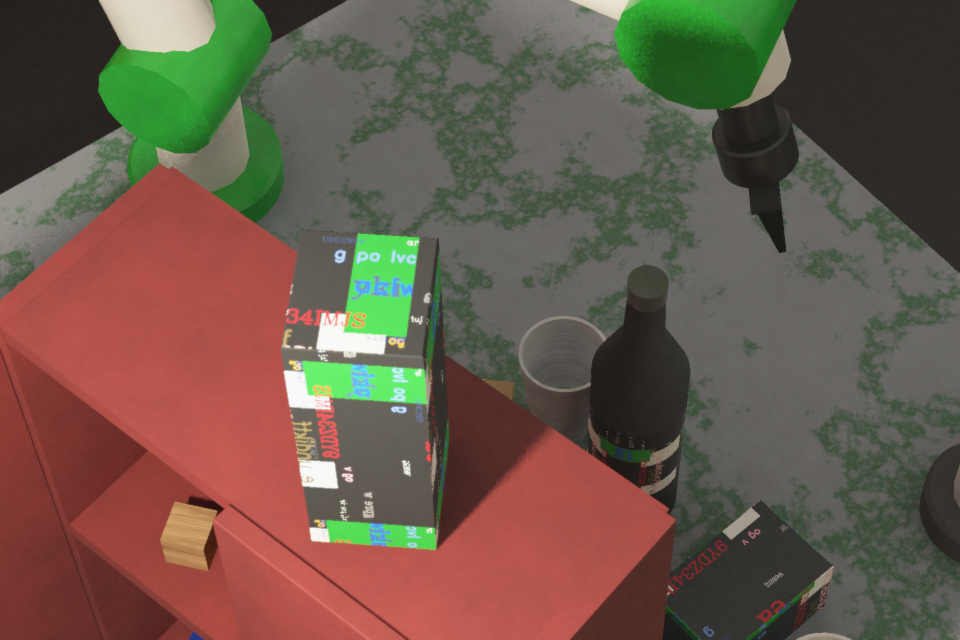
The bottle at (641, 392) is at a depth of 1.6 m.
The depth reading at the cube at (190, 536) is 1.5 m.
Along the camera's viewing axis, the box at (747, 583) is 1.7 m out.
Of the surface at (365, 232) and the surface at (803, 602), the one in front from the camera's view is the surface at (803, 602).
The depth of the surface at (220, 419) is 1.3 m.
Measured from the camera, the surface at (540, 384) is 1.8 m away.
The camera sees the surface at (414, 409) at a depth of 1.1 m.
